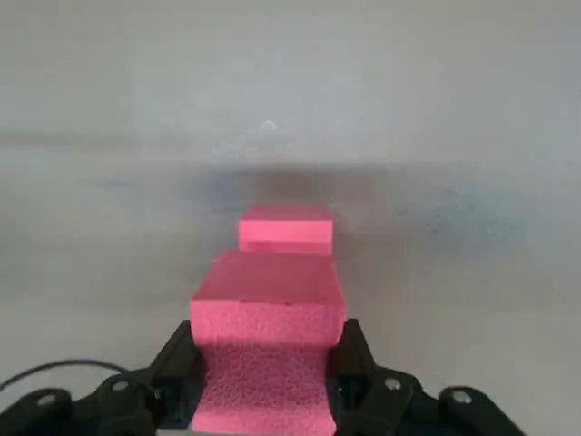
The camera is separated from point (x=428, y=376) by 31.8 centimetres.
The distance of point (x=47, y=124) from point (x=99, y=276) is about 12.8 centimetres.
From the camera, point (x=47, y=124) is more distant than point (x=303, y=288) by 13.9 centimetres.
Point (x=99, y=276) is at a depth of 29.9 centimetres.
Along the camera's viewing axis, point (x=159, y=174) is 28.0 centimetres out.
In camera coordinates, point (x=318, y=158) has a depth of 27.7 centimetres.
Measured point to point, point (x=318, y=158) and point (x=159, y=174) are 12.7 centimetres apart.
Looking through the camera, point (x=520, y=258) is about 29.4 centimetres away.
